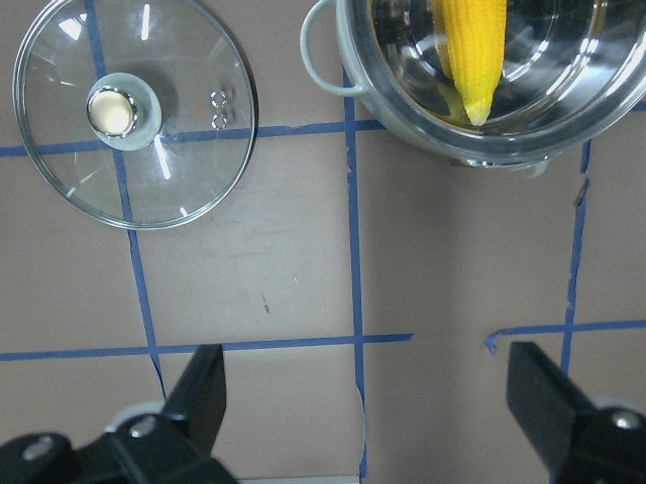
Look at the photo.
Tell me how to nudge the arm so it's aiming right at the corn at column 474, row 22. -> To face the corn at column 474, row 22 head-on, the hand should translate 9.5cm right and 16.2cm up.
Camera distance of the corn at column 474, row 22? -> The scene depth at the corn at column 474, row 22 is 37.0cm.
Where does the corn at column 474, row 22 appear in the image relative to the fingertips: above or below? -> In the image, the corn at column 474, row 22 is above the fingertips.
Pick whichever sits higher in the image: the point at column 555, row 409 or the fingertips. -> The fingertips are higher in the image.
